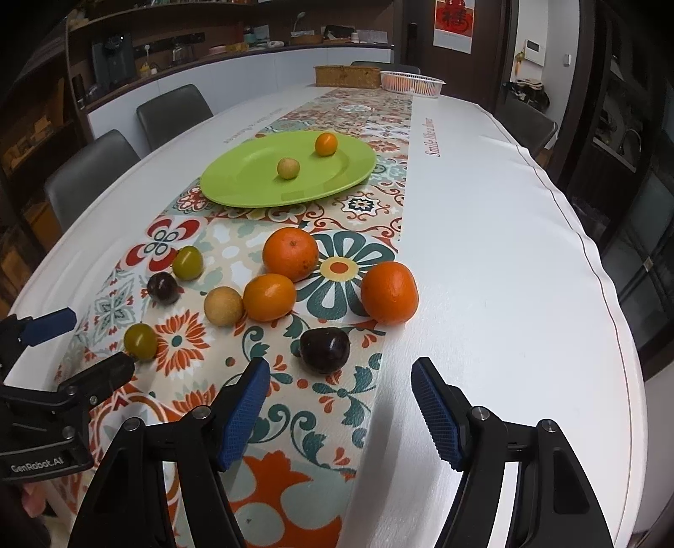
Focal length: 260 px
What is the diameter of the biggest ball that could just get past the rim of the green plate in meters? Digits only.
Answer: 0.194
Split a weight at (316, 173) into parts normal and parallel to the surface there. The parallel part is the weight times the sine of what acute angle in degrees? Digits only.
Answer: 2
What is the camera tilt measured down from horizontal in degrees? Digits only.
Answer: 49
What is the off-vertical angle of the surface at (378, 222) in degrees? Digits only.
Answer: 90
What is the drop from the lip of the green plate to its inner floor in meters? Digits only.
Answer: 0.016
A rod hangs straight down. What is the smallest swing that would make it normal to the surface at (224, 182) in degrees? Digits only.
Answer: 20
